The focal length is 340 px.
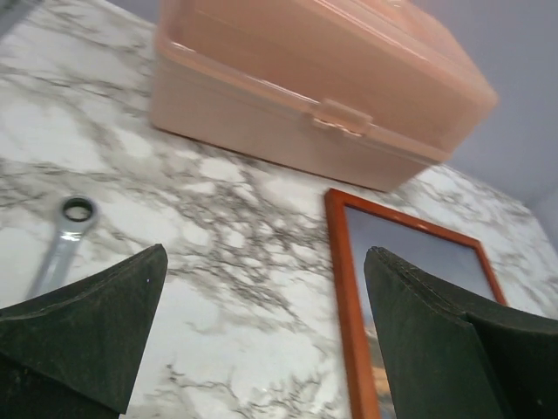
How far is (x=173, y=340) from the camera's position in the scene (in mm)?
289

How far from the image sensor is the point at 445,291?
94 mm

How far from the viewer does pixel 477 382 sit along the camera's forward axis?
0.222ft

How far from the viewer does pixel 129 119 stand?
0.40m

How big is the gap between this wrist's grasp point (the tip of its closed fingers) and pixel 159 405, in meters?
0.19

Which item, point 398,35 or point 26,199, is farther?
point 398,35

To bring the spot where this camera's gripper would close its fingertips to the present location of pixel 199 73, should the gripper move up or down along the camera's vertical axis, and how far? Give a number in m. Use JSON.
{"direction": "up", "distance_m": 0.157}

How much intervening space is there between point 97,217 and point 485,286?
57.0 cm

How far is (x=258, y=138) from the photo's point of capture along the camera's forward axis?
1.396ft

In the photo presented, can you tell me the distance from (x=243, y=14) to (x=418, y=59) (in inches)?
7.78

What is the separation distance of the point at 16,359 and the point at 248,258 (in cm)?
30.8

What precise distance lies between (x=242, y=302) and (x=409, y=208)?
379mm

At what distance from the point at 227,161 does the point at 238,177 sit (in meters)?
0.03

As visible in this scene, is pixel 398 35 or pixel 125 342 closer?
pixel 125 342

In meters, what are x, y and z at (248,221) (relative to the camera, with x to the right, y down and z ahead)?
(-0.038, 0.009, 0.402)

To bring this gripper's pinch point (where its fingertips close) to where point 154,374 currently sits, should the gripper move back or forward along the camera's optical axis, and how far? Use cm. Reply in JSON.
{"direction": "forward", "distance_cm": 11.9}

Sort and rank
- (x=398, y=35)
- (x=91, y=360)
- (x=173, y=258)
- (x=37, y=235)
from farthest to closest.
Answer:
(x=398, y=35) > (x=173, y=258) > (x=37, y=235) > (x=91, y=360)

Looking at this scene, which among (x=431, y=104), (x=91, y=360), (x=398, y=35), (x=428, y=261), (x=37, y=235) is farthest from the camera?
(x=428, y=261)

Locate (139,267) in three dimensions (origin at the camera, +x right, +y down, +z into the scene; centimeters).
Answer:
(-5.1, 1.9, 12.2)

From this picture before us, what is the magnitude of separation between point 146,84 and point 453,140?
0.42 meters

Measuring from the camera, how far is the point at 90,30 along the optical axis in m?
0.45

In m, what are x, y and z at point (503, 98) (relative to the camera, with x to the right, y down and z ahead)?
(0.429, -0.223, 0.653)

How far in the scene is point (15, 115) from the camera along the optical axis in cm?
33.0

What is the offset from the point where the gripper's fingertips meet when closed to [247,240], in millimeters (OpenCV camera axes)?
(-32, 11, 236)

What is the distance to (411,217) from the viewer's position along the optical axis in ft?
1.78

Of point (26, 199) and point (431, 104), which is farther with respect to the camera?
point (431, 104)

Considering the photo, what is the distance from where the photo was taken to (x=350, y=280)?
0.40 m
